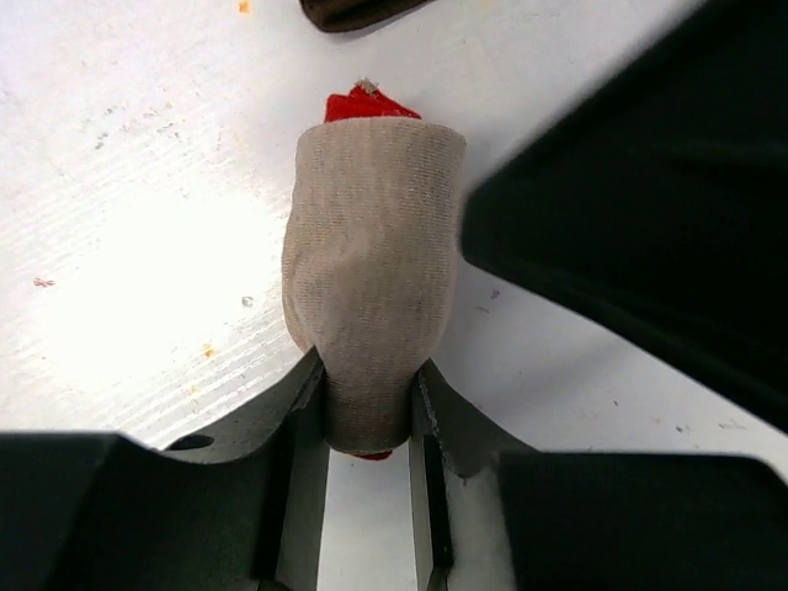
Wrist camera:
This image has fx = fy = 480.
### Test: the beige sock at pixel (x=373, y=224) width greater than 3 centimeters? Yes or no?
Yes.

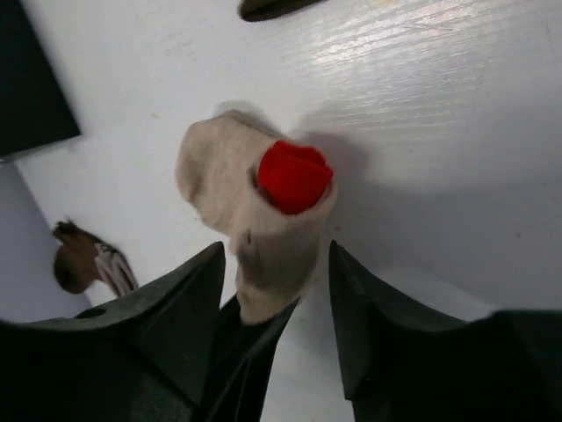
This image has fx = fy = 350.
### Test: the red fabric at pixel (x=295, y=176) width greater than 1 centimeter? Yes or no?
Yes.

